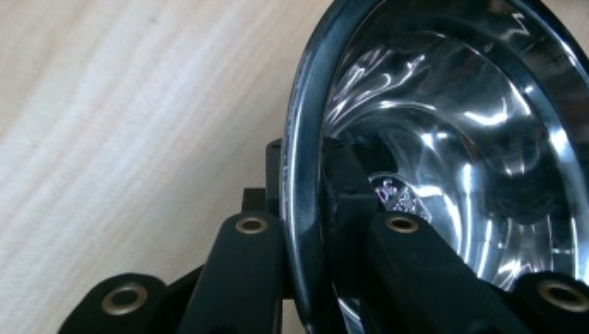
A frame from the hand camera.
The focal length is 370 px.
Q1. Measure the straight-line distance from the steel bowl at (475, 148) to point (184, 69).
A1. 135 millimeters

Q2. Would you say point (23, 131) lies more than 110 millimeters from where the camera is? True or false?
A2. True

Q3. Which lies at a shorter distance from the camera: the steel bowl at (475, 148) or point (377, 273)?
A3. Point (377, 273)

